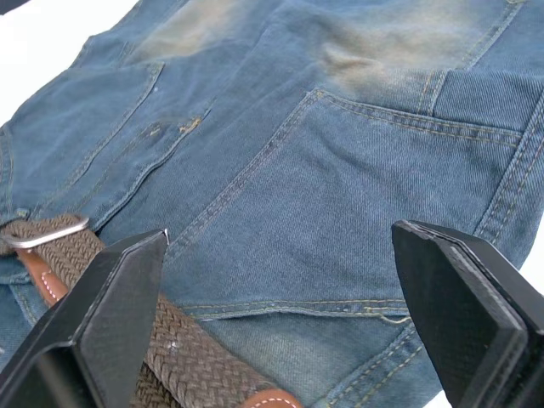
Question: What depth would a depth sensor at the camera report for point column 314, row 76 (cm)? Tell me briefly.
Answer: 27 cm from the camera.

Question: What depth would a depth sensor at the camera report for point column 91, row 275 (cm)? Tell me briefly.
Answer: 7 cm from the camera.

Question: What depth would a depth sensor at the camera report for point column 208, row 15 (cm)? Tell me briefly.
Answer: 41 cm from the camera.

